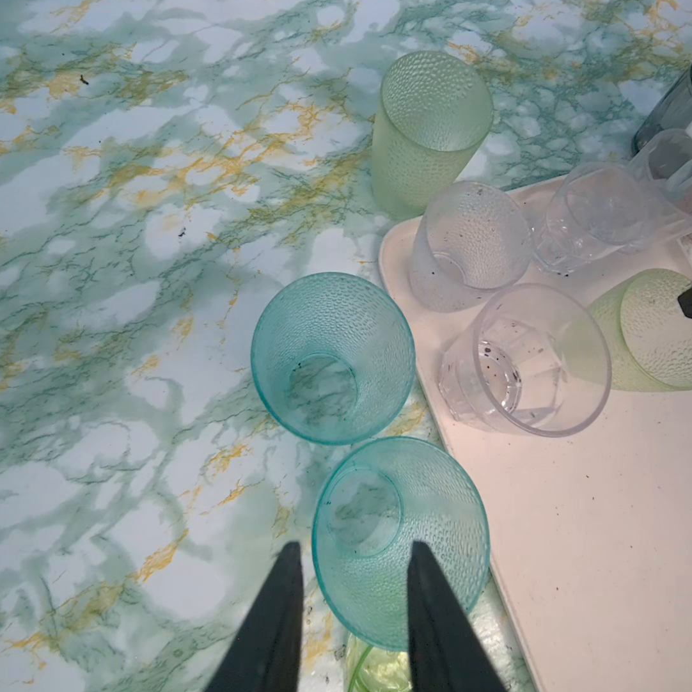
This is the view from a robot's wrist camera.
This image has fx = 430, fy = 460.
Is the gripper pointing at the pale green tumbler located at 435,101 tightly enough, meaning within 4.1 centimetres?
No
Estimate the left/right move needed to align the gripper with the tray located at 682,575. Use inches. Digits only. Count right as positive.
9.4
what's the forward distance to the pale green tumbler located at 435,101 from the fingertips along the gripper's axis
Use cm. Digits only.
24.7
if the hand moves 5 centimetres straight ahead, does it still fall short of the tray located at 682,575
Yes
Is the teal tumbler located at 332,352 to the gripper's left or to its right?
left
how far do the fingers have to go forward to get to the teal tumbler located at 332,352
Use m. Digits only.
0.212
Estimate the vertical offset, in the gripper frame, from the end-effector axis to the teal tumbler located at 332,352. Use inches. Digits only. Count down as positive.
3.0
